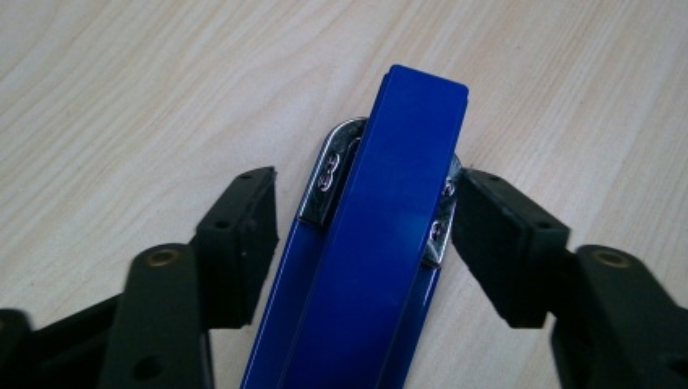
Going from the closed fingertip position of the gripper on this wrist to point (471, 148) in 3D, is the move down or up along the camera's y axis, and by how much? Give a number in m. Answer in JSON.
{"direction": "up", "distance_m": 0.022}

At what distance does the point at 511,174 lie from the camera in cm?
15.0

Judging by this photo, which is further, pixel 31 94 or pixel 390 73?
pixel 31 94

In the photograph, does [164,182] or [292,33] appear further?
[292,33]

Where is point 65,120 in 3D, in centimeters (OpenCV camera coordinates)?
(-12.2, -3.2, 15.3)

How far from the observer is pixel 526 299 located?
0.251ft

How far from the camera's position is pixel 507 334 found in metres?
0.131

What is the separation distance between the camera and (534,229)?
7.1 cm

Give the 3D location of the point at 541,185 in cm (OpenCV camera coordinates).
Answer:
(8.3, -0.4, 14.8)

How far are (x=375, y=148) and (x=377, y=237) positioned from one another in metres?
0.024

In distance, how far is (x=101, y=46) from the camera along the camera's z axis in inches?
6.45

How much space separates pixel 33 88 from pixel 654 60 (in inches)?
11.40

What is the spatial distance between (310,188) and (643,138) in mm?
150

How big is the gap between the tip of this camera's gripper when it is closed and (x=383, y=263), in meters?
0.025

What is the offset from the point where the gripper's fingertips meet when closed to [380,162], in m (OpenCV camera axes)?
(0.000, -0.011, -0.016)

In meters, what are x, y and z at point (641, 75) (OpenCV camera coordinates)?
(0.141, -0.057, 0.165)

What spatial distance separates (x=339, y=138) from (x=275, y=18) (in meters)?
0.079

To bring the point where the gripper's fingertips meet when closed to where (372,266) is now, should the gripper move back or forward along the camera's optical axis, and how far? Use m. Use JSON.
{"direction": "back", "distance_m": 0.019}

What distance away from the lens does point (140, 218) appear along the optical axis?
0.463 ft

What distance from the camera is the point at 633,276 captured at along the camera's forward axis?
64 mm

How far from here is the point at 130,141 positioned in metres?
0.150

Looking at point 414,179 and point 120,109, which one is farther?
point 120,109

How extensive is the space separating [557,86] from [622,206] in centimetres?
6.0

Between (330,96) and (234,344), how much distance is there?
10.9cm

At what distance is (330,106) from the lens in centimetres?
15.7

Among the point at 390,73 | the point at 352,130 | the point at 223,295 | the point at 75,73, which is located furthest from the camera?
the point at 75,73

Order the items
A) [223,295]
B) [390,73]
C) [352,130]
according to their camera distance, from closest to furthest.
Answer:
[223,295] → [390,73] → [352,130]
